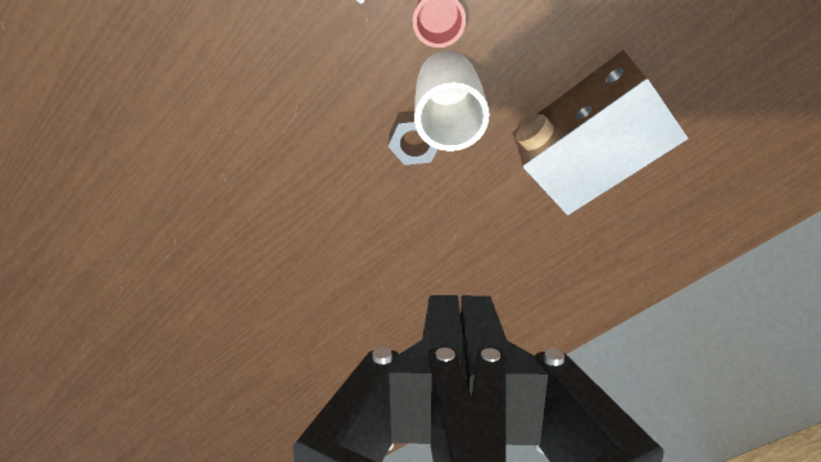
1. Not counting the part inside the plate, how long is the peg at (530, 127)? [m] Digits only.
0.011
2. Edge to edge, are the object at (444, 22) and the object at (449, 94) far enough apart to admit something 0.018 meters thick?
No.
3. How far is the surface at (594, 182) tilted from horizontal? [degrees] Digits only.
0
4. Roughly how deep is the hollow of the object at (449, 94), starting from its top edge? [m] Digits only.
0.062
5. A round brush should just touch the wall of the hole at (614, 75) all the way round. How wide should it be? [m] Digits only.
0.014
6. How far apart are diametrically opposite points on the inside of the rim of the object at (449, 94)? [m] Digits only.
0.044
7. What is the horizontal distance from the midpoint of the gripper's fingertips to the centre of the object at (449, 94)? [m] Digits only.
0.053
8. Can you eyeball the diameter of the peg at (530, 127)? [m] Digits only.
0.028
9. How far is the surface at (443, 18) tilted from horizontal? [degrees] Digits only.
0
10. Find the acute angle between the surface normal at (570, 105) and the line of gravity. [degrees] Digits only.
90
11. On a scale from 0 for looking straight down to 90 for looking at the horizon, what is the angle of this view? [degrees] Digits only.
38
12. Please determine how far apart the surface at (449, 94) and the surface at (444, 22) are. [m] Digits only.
0.056
